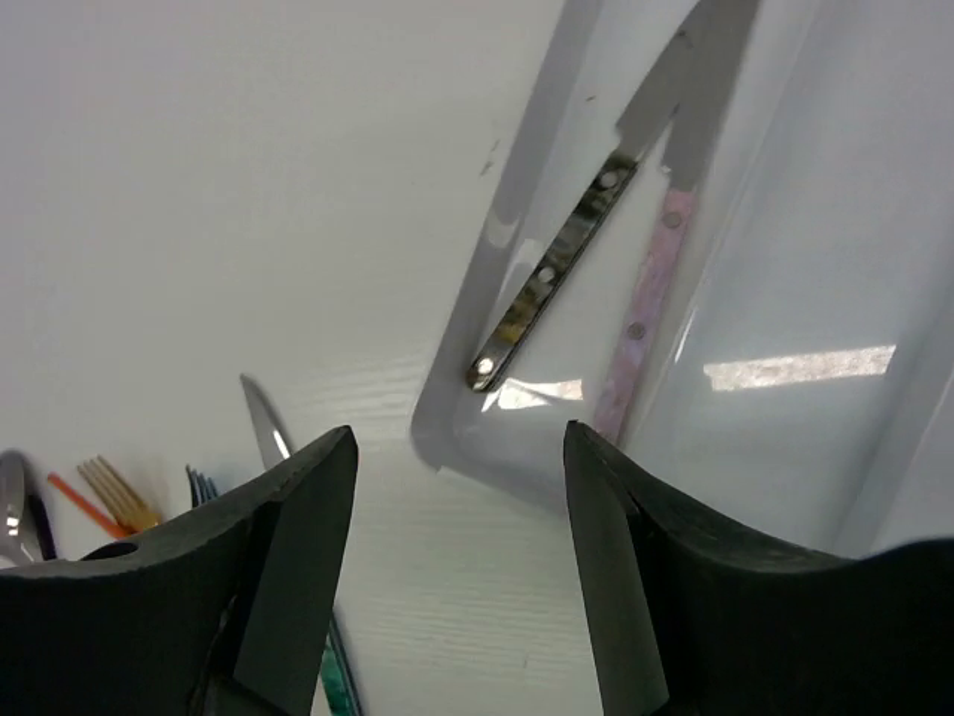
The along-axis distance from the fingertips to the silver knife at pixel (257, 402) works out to 10 centimeters.
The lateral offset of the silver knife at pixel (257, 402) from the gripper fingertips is 11 centimeters to the left.
